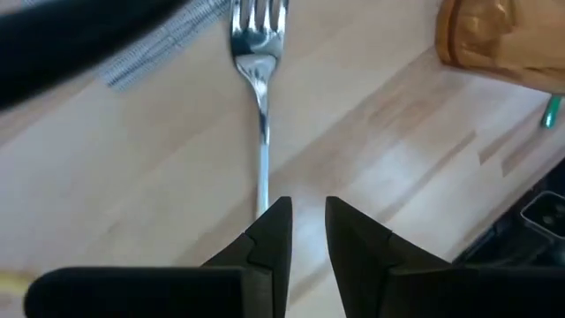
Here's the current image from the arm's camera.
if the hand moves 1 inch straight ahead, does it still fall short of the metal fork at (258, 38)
yes

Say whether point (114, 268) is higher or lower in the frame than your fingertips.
In the frame, point (114, 268) appears lower than the fingertips.

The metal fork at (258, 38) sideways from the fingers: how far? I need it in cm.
2.3 centimetres left, approximately.

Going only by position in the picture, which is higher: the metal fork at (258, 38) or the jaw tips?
In the picture, the metal fork at (258, 38) appears higher than the jaw tips.

